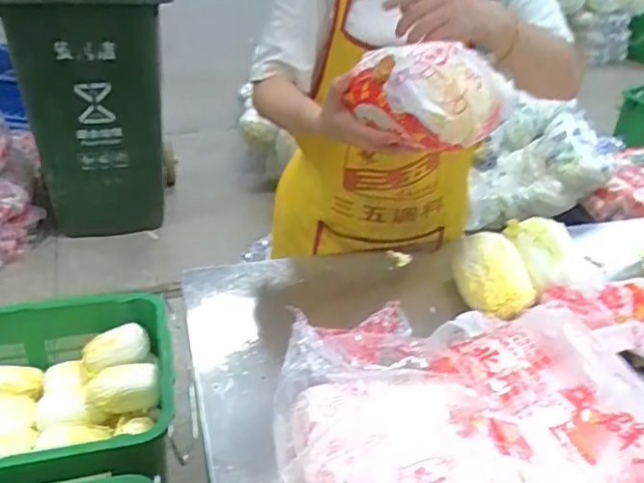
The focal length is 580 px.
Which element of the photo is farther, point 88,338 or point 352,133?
point 88,338

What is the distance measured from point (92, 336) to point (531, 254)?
1237mm

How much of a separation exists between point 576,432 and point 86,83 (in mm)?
2429

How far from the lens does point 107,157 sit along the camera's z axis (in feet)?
8.674

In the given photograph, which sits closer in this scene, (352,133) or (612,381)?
(612,381)

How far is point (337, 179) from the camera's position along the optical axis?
996 mm

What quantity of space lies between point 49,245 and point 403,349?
239.5cm

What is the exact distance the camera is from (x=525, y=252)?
923 mm

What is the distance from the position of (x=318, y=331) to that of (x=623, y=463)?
0.334m

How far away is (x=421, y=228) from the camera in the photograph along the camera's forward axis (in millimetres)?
1056

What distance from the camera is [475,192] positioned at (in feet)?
6.864

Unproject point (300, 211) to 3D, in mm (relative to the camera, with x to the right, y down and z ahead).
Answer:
(-40, -58, 1103)

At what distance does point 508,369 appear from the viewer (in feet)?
2.039

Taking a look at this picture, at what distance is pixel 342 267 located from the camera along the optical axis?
41.22 inches

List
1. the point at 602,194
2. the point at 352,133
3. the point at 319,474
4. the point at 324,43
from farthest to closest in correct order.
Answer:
1. the point at 602,194
2. the point at 324,43
3. the point at 352,133
4. the point at 319,474

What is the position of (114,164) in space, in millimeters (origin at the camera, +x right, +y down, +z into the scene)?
(-960, -355, 2699)

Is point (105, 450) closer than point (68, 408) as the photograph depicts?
Yes

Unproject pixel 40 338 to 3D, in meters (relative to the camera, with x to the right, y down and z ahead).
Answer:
(-0.783, 0.270, 1.621)

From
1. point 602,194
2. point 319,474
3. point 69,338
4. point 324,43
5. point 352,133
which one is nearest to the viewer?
point 319,474

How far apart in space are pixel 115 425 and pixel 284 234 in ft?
2.390

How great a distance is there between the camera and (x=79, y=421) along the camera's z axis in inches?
57.53

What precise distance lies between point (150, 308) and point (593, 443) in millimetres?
1268

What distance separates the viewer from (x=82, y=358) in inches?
64.91
